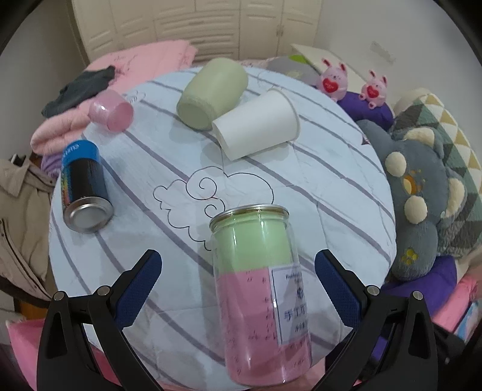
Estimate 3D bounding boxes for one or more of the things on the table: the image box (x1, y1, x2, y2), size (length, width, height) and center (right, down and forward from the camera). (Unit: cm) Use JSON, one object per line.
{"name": "white paper cup", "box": [212, 88, 300, 160], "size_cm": [9.0, 4.9, 6.6], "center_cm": [1.6, -7.3, 20.3]}

